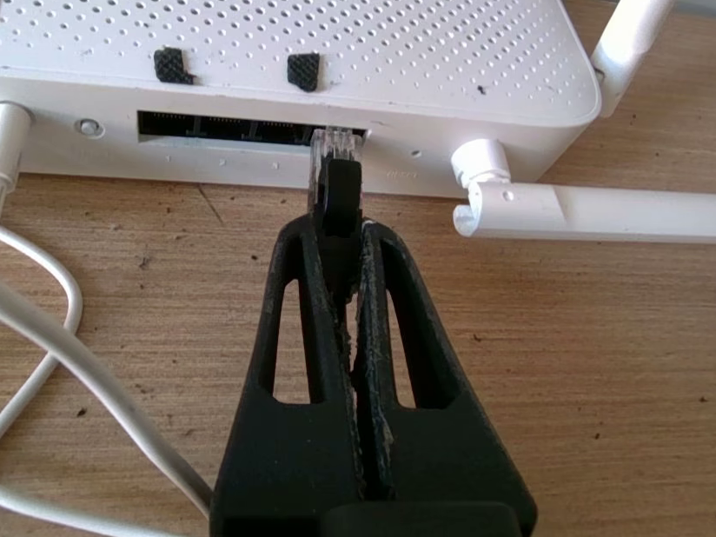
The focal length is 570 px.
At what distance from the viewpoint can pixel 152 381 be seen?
0.122m

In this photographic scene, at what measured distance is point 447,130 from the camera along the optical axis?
0.146m

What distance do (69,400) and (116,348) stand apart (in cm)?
1.5

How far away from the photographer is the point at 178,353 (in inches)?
4.98

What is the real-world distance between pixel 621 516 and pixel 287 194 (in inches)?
4.45

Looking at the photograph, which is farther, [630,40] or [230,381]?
[630,40]

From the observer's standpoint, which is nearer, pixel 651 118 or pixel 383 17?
pixel 383 17

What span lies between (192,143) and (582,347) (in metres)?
0.115

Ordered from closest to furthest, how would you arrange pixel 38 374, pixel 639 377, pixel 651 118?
pixel 38 374 < pixel 639 377 < pixel 651 118

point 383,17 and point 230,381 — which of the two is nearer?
point 230,381

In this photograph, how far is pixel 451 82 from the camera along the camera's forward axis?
0.477ft

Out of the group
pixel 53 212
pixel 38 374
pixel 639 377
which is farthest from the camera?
pixel 639 377

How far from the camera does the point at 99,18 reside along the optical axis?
12.3 centimetres

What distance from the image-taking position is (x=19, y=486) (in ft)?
0.342

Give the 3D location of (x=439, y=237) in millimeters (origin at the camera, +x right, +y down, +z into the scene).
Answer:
(23, -9, 166)

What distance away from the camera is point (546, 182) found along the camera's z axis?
19.0cm

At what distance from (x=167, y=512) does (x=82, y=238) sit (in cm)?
6.8

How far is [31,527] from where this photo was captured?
0.101 m

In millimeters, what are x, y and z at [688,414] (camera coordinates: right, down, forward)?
(84, 37, 156)

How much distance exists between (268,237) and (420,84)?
2.16 inches

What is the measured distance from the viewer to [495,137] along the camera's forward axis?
152 millimetres

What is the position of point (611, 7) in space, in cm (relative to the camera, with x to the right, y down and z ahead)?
(10.5, -10.9, 24.7)

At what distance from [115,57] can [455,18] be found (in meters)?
0.091
